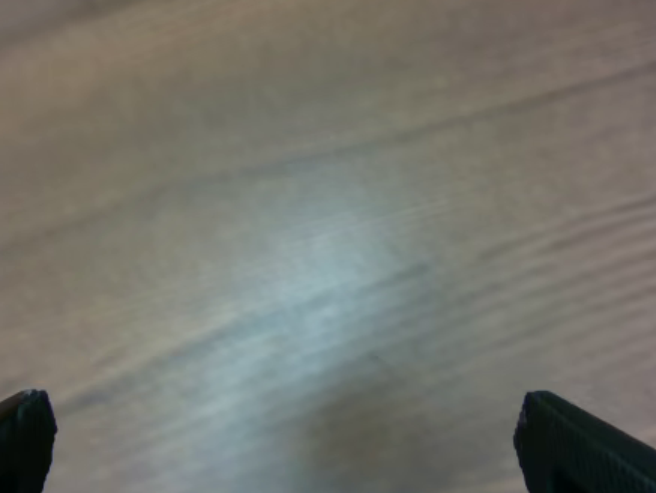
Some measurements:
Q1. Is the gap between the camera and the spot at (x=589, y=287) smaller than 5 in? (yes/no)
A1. no

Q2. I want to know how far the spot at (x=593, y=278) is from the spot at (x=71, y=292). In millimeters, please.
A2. 321 mm

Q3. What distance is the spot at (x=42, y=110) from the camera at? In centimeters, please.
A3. 33.1 cm

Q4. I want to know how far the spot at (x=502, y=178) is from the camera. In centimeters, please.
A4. 31.6 cm

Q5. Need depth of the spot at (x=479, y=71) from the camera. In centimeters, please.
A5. 33.3 cm

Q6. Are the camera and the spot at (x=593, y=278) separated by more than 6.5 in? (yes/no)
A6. yes

